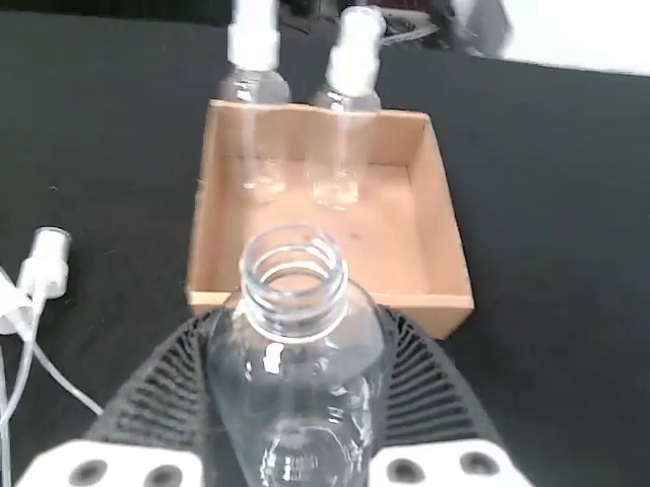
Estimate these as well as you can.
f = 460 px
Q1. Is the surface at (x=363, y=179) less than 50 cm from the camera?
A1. yes

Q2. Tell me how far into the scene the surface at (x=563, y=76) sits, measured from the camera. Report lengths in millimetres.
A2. approx. 406 mm

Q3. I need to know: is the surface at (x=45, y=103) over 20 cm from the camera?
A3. yes

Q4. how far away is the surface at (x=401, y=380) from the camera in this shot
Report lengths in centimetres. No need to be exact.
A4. approx. 10 cm

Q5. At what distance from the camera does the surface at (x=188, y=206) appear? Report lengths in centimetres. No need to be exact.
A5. approx. 32 cm

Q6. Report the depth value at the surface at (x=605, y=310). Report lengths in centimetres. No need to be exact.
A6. approx. 30 cm

